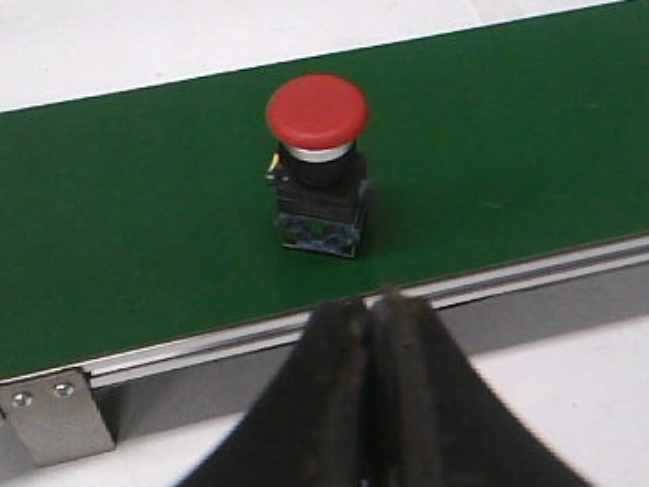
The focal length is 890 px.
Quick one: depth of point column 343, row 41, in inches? Its depth is about 22.2 in.
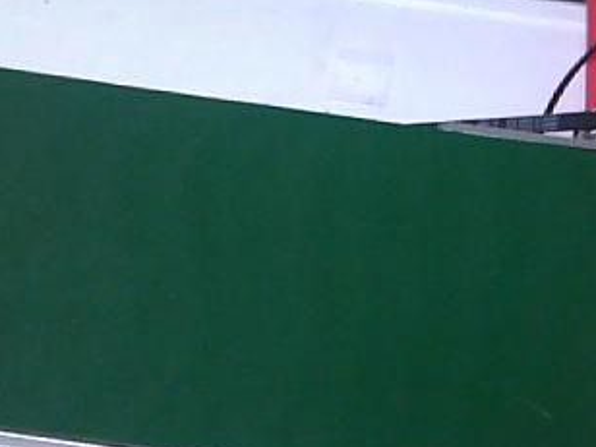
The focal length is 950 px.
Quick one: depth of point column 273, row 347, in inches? Its depth is about 11.7 in.
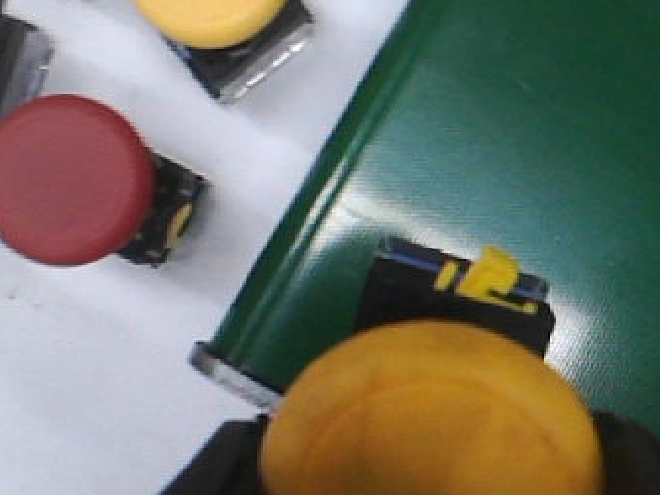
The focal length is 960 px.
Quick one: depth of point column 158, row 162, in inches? Its depth is about 10.2 in.
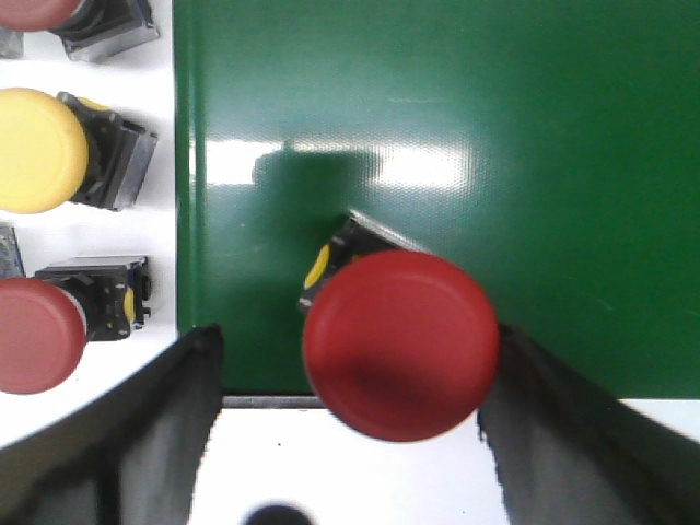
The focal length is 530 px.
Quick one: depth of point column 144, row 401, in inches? Its depth is about 3.4 in.
